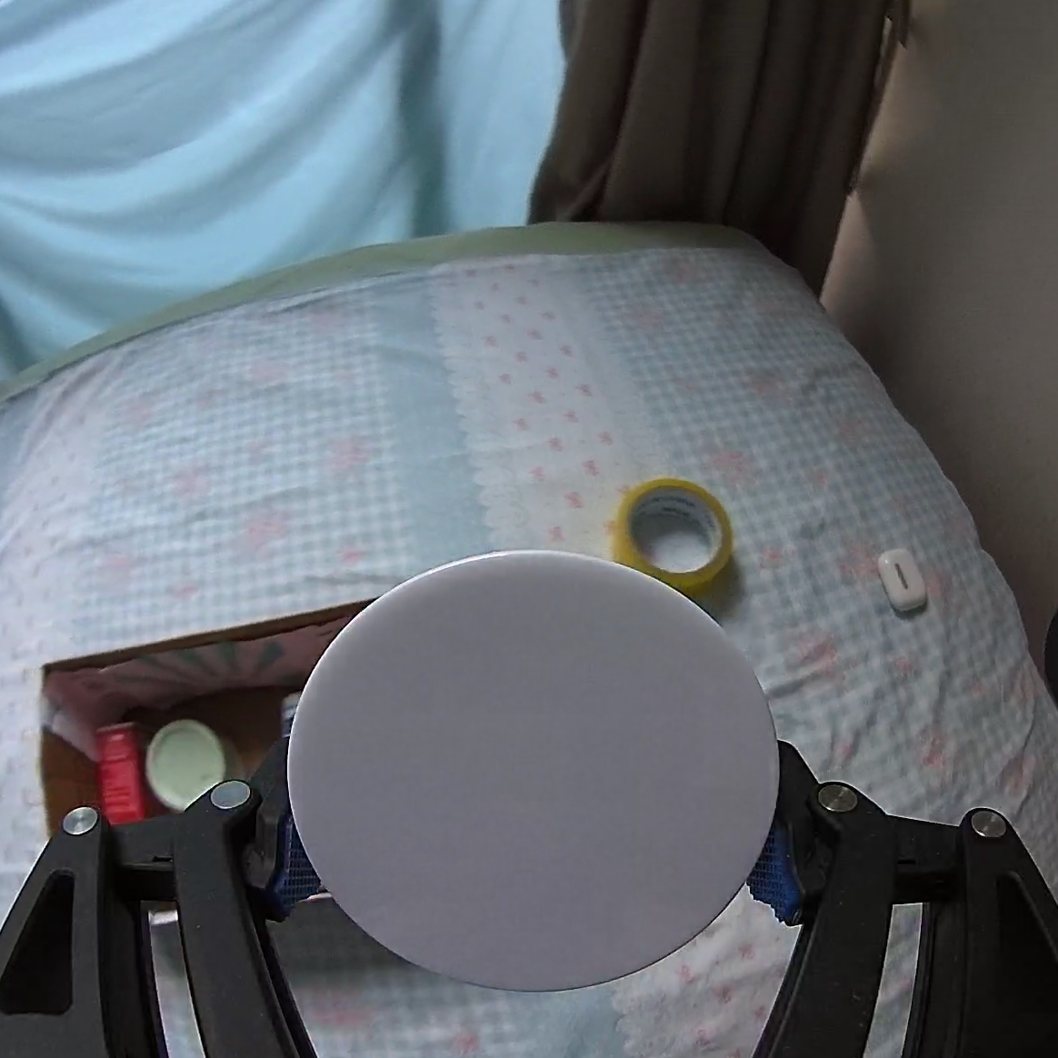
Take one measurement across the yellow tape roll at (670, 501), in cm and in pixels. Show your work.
Physical span: about 9.8 cm
Edge pixels: (620, 505), (730, 558)
Span in pixels = sqrt((730 - 620)^2 + (558 - 505)^2) = 122 px
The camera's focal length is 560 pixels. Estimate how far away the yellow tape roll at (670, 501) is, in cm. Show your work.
Distance = focal length * physical span / span in pixels = 560 * 9.8 / 122 = 45.0 cm
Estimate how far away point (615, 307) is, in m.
0.603
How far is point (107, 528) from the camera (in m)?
0.454
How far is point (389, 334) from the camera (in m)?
0.577
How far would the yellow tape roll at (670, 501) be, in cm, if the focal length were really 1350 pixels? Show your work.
Distance = focal length * physical span / span in pixels = 1350 * 9.8 / 122 = 108.4 cm
